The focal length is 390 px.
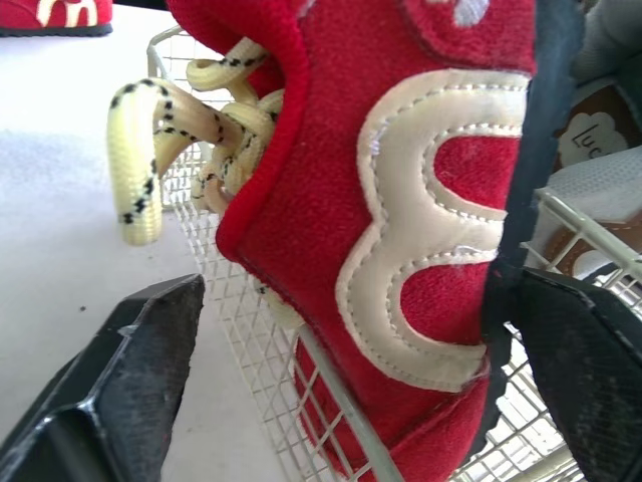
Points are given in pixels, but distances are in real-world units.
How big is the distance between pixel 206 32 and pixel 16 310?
185 mm

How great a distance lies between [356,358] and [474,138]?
5.3 cm

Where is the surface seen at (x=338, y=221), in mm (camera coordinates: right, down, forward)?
(4, -4, 75)

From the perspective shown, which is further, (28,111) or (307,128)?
(28,111)

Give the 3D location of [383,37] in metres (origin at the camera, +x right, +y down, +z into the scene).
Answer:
(0.011, -0.035, 0.065)

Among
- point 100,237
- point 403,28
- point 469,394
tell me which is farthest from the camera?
point 100,237

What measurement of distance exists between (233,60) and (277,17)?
1.7 centimetres

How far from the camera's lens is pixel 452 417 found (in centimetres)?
9.3

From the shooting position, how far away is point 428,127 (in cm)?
6.8

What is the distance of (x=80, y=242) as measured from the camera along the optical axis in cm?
23.0

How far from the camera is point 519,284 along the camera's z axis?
0.089 metres

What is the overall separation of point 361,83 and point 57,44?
45.2 centimetres

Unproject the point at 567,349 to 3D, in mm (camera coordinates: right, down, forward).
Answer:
(47, 20, 73)

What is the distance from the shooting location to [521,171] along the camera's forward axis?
75mm

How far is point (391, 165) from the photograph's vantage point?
0.070 meters

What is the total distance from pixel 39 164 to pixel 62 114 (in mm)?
67

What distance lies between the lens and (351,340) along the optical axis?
86 mm

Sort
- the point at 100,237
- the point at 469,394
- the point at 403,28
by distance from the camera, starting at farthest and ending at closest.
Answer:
the point at 100,237 → the point at 469,394 → the point at 403,28

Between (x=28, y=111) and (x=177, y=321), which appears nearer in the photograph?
(x=177, y=321)

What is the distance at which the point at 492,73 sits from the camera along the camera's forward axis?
0.067m

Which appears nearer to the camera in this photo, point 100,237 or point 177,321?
point 177,321

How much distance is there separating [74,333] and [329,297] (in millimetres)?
166

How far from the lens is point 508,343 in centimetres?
9.4
